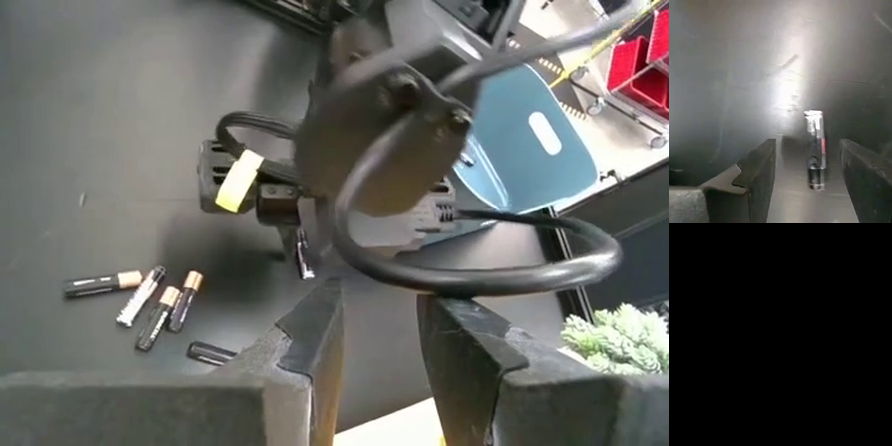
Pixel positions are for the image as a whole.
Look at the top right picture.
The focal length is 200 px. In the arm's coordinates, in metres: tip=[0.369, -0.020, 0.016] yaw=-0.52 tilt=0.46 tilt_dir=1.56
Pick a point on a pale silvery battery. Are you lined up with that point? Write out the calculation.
Pale silvery battery: pixel (814, 133)
Where the gripper would land: (810, 145)
Offset right in the image ≈ 0.002 m
Offset up in the image ≈ 0.008 m
Image right, in the arm's axes = (cos(yaw), sin(yaw)) = (cos(-0.52), sin(-0.52)) = (0.868, -0.497)
Image up, in the arm's axes = (-sin(yaw), cos(yaw)) = (0.497, 0.868)
Move = offset right · image right + offset up · image up = 0.002 · (0.868, -0.497) + 0.008 · (0.497, 0.868) = (0.006, 0.006) m
New position = tip + move = (0.369, -0.020) + (0.006, 0.006) = (0.375, -0.014) m
Length of the move = √(0.006² + 0.006²) = 0.008 m
Lined up (within 0.02 m)? 0.008 < 0.02, so yes
